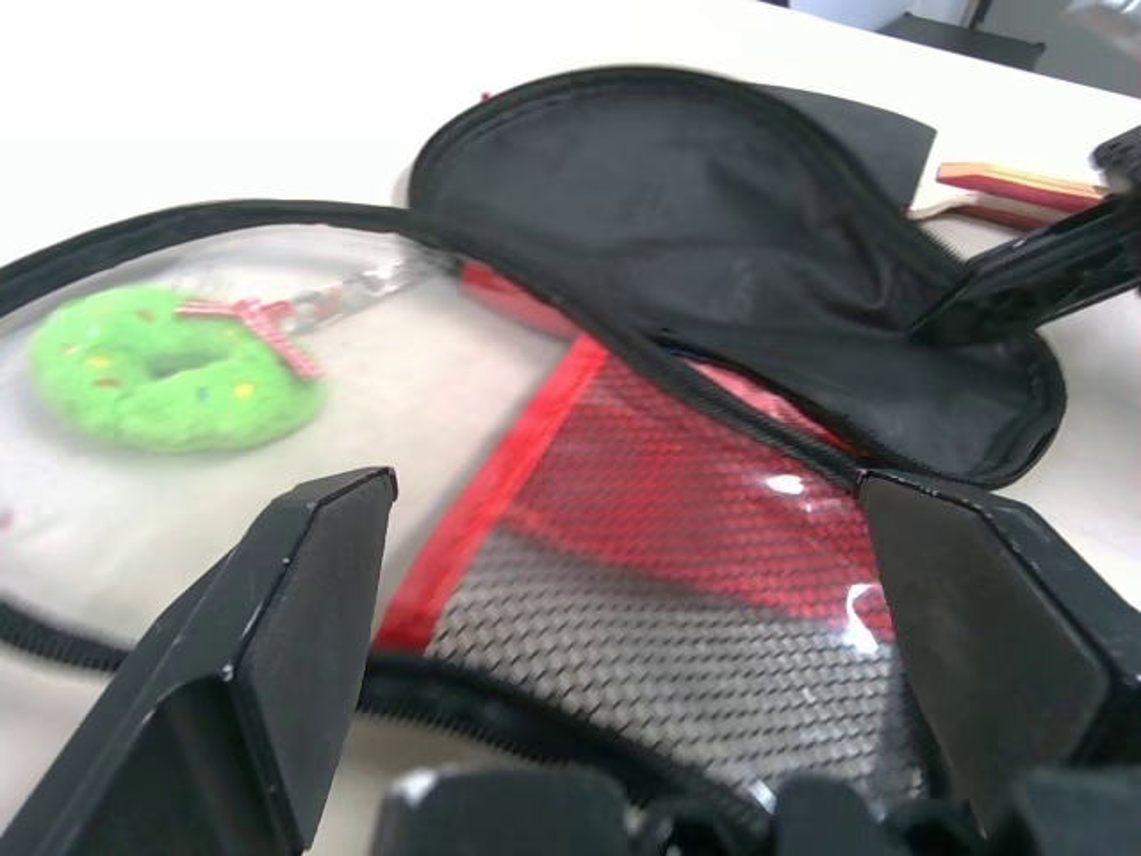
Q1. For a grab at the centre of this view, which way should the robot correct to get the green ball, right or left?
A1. Left.

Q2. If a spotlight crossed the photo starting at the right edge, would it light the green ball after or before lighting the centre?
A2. After.

